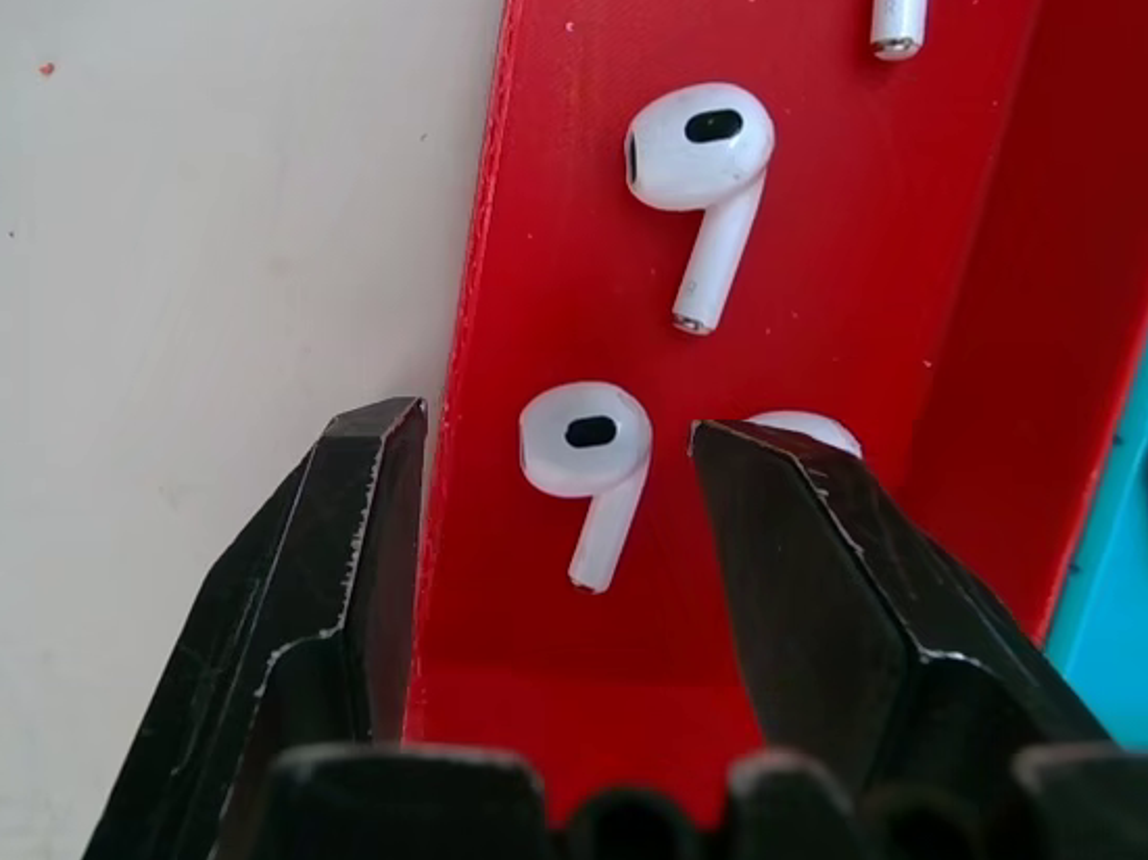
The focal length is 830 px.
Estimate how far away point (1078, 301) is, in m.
0.099
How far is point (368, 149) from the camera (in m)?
0.107
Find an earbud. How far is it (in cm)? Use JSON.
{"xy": [700, 145], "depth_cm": 9.7}
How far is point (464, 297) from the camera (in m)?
0.110
